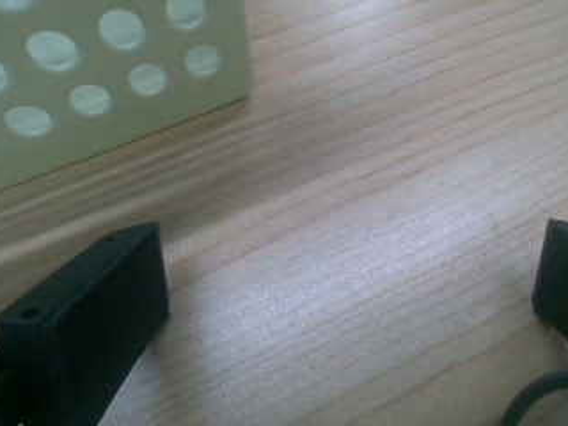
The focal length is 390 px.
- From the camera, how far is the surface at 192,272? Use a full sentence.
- Along the camera's viewing axis, the surface at 192,272 is 10.6cm out.
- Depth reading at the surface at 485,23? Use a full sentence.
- As far as I can tell, the surface at 485,23 is 14.0cm from the camera.
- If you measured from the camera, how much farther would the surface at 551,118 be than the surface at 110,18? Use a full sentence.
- The additional distance from the camera to the surface at 551,118, beyond the surface at 110,18, is 3.2cm.
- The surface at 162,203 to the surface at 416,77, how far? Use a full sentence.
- The direct distance between the surface at 162,203 and the surface at 416,77 works out to 9.4cm.
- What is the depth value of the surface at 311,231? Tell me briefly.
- The camera is separated from the surface at 311,231 by 10.9cm.
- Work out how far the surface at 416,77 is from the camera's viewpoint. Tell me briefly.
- The depth at the surface at 416,77 is 13.1cm.
